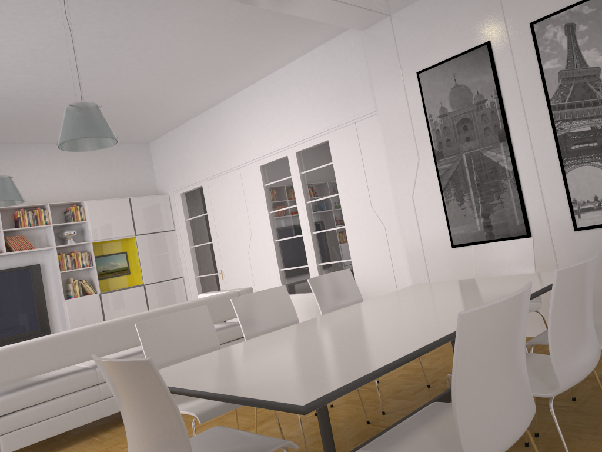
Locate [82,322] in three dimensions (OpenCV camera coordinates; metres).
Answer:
(-3.29, 1.61, 7.83)

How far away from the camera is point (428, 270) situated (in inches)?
210

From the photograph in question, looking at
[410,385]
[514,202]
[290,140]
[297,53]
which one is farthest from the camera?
[290,140]

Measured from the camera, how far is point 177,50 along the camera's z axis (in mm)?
5665

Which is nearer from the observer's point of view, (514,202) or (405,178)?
(514,202)

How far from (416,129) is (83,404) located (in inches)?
153

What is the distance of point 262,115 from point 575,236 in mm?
4318

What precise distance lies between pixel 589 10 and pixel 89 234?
7145mm

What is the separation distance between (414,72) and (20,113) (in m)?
4.99

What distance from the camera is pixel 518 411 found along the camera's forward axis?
1.65 m

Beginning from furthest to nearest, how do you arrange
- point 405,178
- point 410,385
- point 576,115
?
1. point 405,178
2. point 576,115
3. point 410,385

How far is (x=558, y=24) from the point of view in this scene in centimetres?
421

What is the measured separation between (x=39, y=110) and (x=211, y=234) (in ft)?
9.91

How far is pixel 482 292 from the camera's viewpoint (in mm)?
3004

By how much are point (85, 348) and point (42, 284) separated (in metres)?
4.19

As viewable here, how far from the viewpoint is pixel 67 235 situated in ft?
26.1

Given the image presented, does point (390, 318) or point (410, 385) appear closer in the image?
point (390, 318)

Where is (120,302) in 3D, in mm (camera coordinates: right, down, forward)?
(-2870, 1382, 8275)

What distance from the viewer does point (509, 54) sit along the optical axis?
4.53 metres

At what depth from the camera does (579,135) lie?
418 centimetres

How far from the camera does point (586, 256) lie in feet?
13.9

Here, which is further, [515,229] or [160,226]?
[160,226]

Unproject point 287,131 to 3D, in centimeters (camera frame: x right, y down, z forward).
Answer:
(-17, -110, 687)
